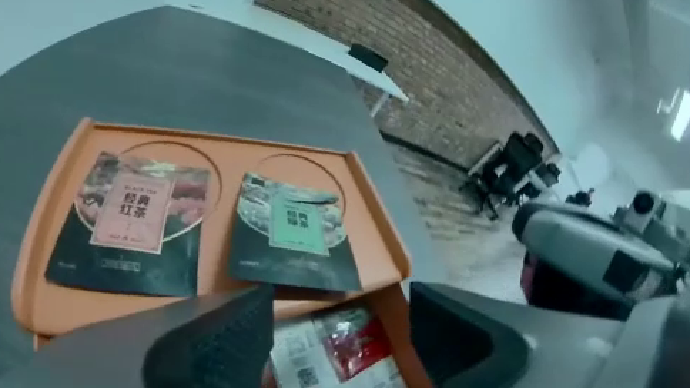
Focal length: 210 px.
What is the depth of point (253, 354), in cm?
6.3
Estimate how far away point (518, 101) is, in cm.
205.1
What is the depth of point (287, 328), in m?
0.138
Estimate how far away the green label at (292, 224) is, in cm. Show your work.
Actual size ~ 3.5 cm
Opposite edges: (271, 220), (322, 230)
Apparent size = sqrt((322 - 271)**2 + (230 - 220)**2) = 52 px
Distance = focal length * actual size / apparent size = 210 * 3.5 / 52 = 14.1 cm
